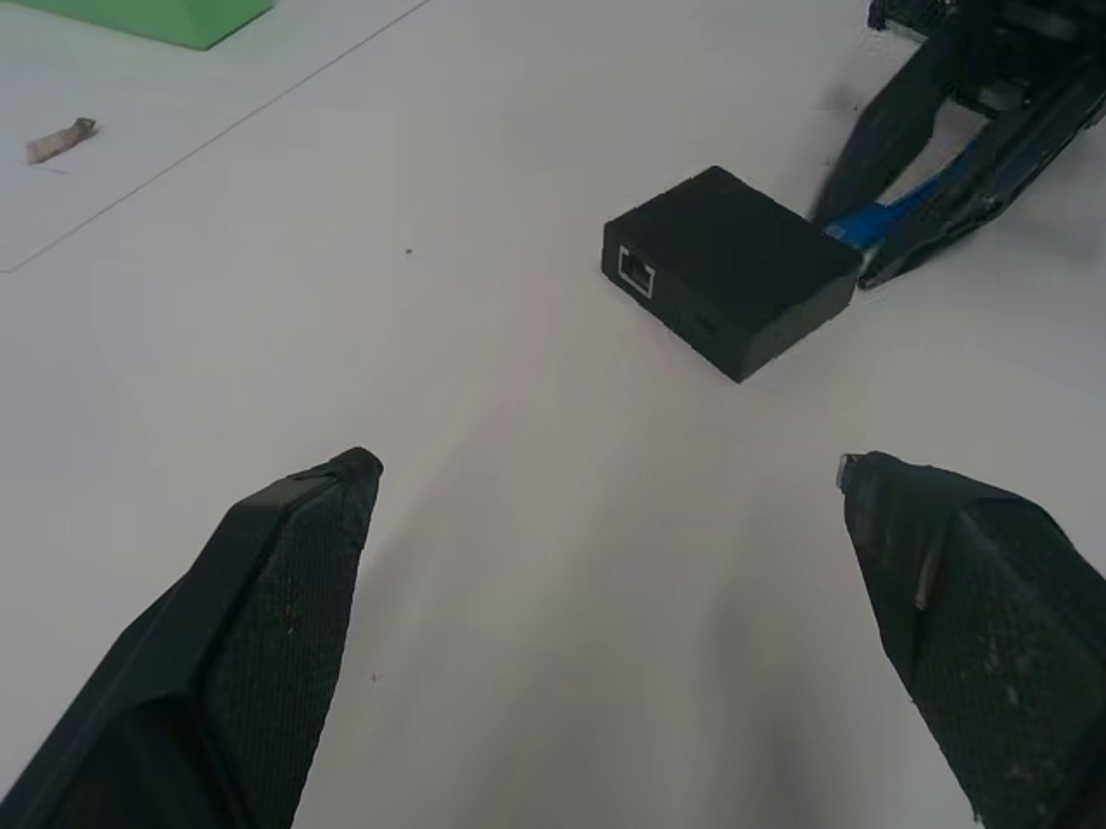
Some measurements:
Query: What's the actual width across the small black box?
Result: 6.0 centimetres
